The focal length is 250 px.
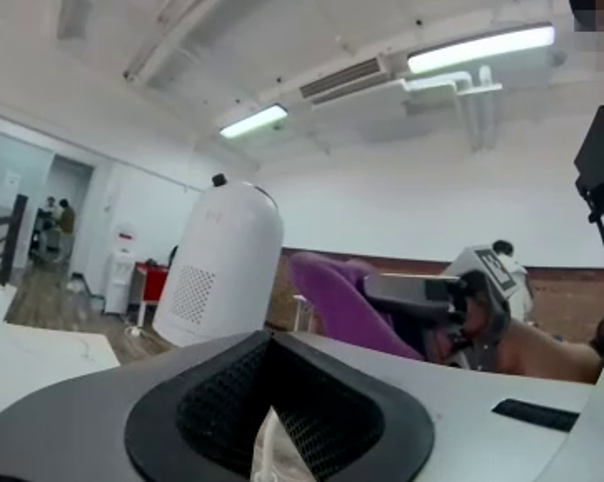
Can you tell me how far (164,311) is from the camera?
0.146 metres

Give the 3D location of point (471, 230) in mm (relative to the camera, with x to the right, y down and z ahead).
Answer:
(2080, -81, 2874)

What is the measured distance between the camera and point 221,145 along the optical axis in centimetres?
462.9

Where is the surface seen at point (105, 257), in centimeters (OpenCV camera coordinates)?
(-296.7, 32.9, 320.7)

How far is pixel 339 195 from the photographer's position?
404.0 centimetres

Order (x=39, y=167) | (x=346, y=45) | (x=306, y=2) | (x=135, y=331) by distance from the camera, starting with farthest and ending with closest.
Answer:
(x=39, y=167) → (x=135, y=331) → (x=346, y=45) → (x=306, y=2)

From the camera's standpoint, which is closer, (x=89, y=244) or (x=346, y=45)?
(x=346, y=45)

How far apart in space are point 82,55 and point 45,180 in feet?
8.556

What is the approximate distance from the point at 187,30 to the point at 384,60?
7.145 feet

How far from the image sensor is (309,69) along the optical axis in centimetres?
280.5

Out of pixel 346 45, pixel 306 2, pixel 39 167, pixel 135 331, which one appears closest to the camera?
pixel 306 2

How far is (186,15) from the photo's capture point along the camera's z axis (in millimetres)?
1888

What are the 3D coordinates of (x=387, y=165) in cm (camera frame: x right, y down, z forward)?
(129.9, -109.5, 362.0)

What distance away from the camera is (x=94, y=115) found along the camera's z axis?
9.318 ft

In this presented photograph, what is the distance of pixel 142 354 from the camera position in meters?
2.268

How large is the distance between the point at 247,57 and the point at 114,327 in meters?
3.877

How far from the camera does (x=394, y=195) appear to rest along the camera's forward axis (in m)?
3.515

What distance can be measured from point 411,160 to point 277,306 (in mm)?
3149

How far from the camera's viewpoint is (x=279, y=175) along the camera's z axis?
192.33 inches

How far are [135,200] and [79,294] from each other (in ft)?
5.993

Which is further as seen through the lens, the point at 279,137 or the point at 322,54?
the point at 279,137

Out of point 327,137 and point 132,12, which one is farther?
point 327,137

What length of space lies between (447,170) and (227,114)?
3.611 m
